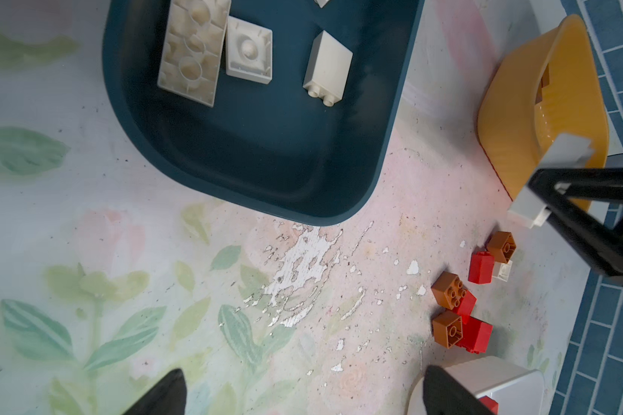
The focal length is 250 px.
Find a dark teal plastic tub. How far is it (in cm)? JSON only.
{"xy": [284, 155], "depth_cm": 21.2}
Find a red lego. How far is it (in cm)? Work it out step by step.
Position in the image: (483, 259)
Opposite edges: (479, 283), (484, 251)
Apparent span = sqrt((484 - 479)^2 + (283 - 251)^2) = 32 px
Actual span: about 4.3 cm
Depth = focal length * actual span / apparent span = 250 * 4.3 / 32 = 33.6 cm
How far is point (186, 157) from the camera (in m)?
0.178
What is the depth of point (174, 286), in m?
0.188
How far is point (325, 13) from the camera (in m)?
0.215
